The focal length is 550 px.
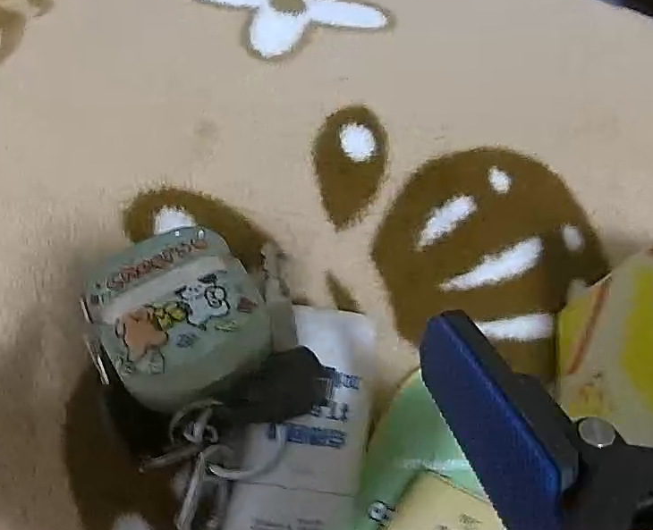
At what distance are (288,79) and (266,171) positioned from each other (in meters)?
0.057

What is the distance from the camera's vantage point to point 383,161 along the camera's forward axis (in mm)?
247

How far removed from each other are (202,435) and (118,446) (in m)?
0.032

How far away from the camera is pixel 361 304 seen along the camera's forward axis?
220 millimetres

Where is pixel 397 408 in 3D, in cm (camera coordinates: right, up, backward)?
(2.8, -5.4, -20.2)

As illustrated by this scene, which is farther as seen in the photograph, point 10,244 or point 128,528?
point 10,244

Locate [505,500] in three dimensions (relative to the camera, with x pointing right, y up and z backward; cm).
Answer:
(3.2, -4.0, -8.4)

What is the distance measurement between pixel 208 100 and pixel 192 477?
16.6 centimetres

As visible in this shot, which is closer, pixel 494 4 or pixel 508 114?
pixel 508 114

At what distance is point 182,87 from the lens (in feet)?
0.806

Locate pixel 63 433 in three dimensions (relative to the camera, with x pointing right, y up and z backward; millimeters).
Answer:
(-88, -63, -173)

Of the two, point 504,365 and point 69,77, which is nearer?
point 504,365

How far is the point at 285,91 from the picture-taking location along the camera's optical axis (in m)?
0.255

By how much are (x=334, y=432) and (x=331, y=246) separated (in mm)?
78

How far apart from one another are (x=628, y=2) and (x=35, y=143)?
146.3cm

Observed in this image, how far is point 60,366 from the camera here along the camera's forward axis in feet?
0.595

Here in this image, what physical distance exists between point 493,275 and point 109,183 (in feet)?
0.551

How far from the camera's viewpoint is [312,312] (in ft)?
0.678

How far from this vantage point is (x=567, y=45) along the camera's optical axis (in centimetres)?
32.4

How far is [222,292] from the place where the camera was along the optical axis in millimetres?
175

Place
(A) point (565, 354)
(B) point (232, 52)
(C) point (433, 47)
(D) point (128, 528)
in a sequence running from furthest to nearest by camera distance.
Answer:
(C) point (433, 47), (B) point (232, 52), (A) point (565, 354), (D) point (128, 528)

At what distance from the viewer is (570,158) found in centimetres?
27.2

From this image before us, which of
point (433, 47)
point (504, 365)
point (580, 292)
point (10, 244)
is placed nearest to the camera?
point (504, 365)
